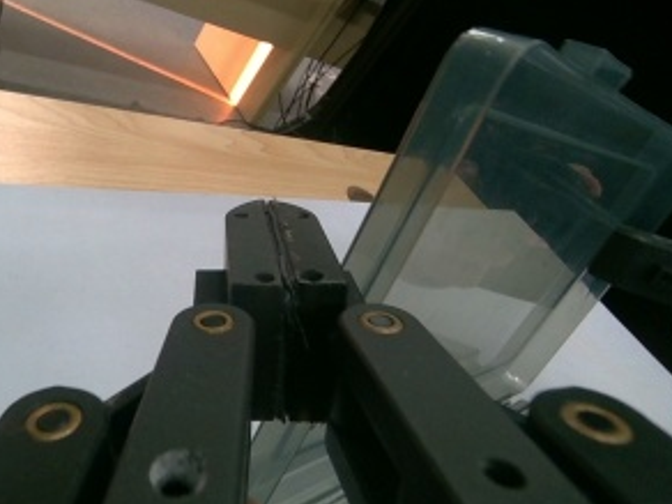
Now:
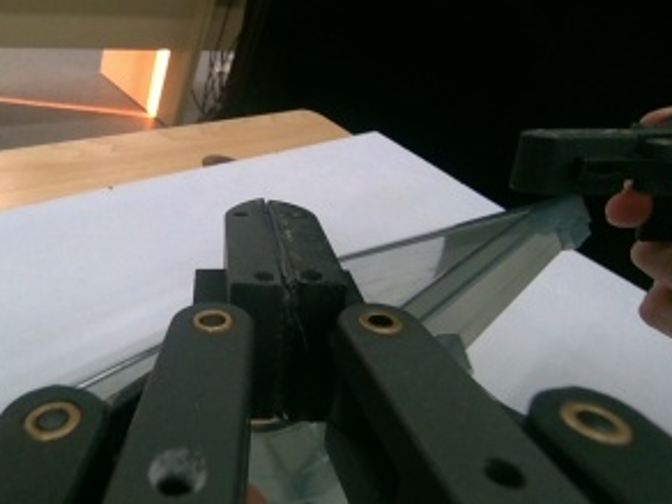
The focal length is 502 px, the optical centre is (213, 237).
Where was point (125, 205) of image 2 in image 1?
hidden
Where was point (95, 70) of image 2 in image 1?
[190, 40]
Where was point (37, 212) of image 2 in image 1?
[203, 205]
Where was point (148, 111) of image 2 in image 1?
[230, 98]
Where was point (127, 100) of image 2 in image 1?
[213, 80]
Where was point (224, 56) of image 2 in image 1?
[323, 69]
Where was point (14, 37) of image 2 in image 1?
out of view
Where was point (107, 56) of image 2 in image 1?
[206, 30]
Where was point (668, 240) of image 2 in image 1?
out of view
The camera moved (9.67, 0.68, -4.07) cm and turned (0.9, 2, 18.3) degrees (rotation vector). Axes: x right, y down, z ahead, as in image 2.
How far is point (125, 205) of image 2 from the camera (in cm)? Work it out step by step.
In image 1: hidden, so can't triangulate
Estimated depth ≈ 36.7 cm
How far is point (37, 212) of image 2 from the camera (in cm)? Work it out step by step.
In image 1: (203, 205)
Lens distortion: small
With the camera's turn undone = (203, 205) rotated by (-0.9, -2, -18.3) degrees = (177, 220)
Parallax in x = 177 - 37 = 140 px
Pixels from centre = 177 - 213 = -36 px
Depth = (focal length * move right - pixels from centre * move ahead) / parallax = (502 * 9.67 - (-36) * (-4.07)) / 140 = (4854.34 - 146.52) / 140 = 4707.82 / 140 = 33.6 cm
